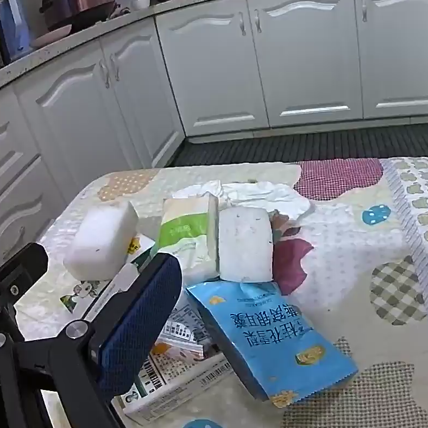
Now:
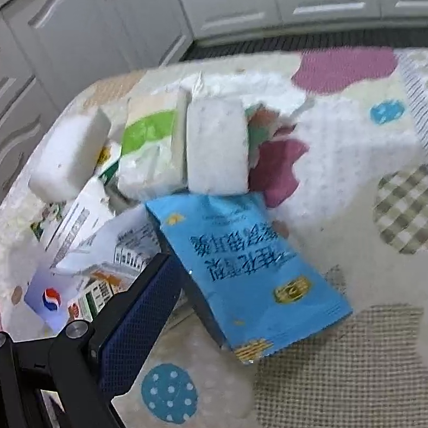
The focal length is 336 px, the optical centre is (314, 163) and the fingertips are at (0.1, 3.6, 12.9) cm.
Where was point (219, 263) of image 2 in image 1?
[253, 334]
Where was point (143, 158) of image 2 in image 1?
[180, 251]
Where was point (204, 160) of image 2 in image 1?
[240, 256]
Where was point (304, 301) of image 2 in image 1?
[320, 363]
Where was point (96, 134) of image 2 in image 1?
[128, 226]
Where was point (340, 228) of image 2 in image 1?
[344, 309]
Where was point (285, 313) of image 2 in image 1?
[306, 372]
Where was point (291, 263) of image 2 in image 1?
[308, 335]
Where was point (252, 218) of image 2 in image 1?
[276, 300]
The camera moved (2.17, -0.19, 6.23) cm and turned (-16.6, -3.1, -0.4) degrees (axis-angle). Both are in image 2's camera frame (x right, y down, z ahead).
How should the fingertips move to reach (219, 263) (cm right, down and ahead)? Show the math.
Match in image 1: (253, 334)
Lens distortion: large, but it mostly cancels out here
Without the rotation = (253, 334) rotated by (16.6, 3.1, 0.4) degrees = (276, 223)
Parallax in x = 276 - 219 = 57 px
Pixels from centre = 276 - 314 = -38 px
Depth = (focal length * move right - pixels from centre * move ahead) / parallax = (336 * 2.17 - (-38) * 6.23) / 57 = (729.12 - (-236.74)) / 57 = 965.86 / 57 = 16.9 cm
Right of the camera: about -5.1 cm
Down from the camera: about 5.3 cm
From the fingertips = (right, down, depth) - fingertips = (-5.1, 5.3, 16.9) - (0.1, 3.6, 12.9) = (-5.2, 1.7, 4.0) cm
Between the fingers? no
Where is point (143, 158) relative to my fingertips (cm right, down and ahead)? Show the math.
Match in image 1: (180, 251)
Lens distortion: too large to triangulate
Estimated depth: about 21.0 cm
Right of the camera: about -11.8 cm
Down from the camera: about -0.4 cm
From the fingertips = (right, down, depth) - fingertips = (-11.8, -0.4, 21.0) - (0.1, 3.6, 12.9) = (-11.9, -4.0, 8.1) cm
Between the fingers? no
